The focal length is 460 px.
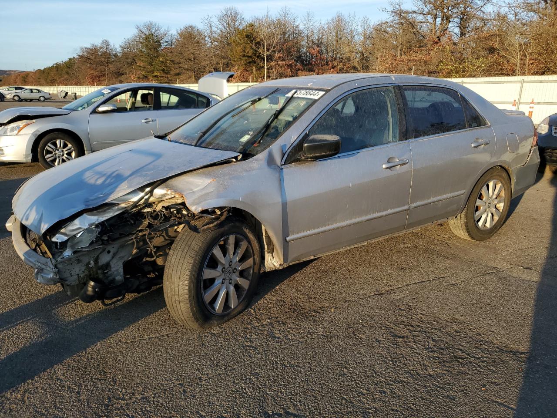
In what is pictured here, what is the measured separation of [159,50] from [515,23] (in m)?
36.7

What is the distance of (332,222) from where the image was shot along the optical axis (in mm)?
3699

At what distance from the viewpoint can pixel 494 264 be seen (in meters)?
4.47

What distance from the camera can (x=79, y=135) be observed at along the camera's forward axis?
823 cm

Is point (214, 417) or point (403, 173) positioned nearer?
point (214, 417)

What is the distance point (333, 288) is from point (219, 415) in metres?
1.73

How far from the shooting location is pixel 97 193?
3.19 metres

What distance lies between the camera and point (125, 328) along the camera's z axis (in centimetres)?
328

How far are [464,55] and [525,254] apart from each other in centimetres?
2726

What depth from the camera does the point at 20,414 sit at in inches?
95.8

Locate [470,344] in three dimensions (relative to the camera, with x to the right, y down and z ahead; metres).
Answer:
(1.30, 0.91, 3.12)

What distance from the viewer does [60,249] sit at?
120 inches

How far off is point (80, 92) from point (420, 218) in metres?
53.9

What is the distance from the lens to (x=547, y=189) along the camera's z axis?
750 centimetres

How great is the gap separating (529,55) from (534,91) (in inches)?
382

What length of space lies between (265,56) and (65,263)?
34.2 meters

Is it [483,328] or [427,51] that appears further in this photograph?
[427,51]

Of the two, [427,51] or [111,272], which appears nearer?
[111,272]

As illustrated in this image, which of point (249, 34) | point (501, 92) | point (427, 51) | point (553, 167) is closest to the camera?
point (553, 167)

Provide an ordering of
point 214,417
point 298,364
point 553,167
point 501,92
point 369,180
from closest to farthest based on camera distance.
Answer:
point 214,417, point 298,364, point 369,180, point 553,167, point 501,92

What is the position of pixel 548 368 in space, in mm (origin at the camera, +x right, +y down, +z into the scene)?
(1665, 982, 2852)

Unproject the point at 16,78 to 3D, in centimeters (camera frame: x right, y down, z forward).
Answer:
(-4422, -2209, 7825)

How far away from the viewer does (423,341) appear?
3.16 m
